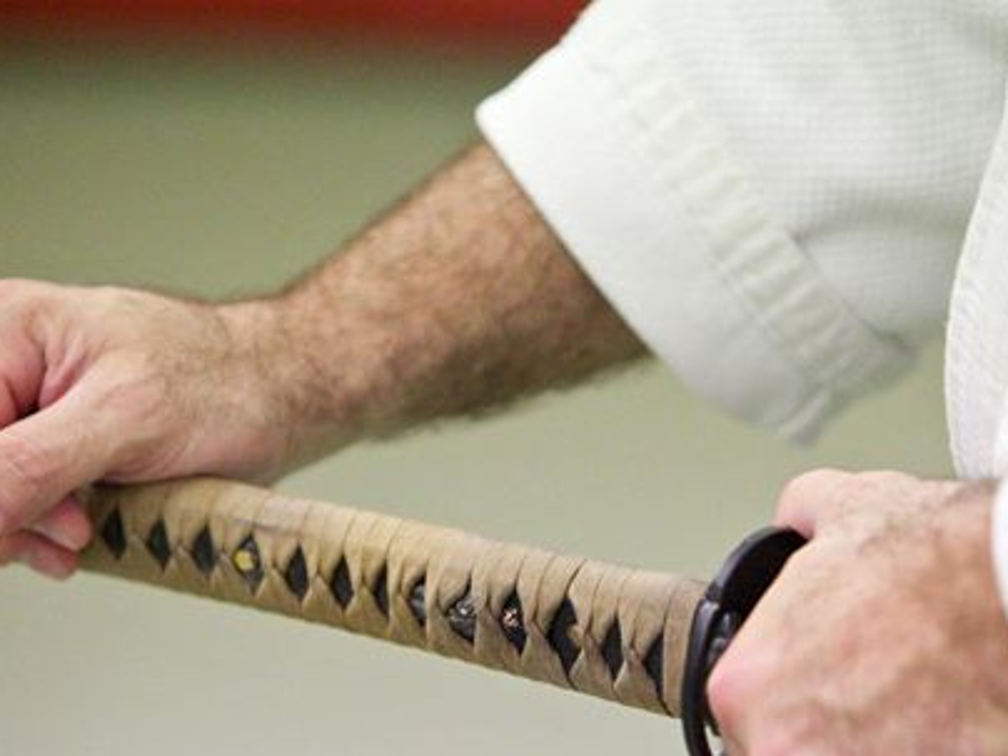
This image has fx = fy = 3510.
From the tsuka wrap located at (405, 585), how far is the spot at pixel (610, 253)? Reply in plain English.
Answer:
Around 160 mm, point to point.
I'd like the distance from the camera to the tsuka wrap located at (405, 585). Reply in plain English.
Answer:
Around 1040 mm.
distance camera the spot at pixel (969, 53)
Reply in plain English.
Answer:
Looks like 1081 mm.
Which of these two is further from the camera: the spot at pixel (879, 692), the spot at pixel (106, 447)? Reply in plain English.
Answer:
The more distant is the spot at pixel (106, 447).
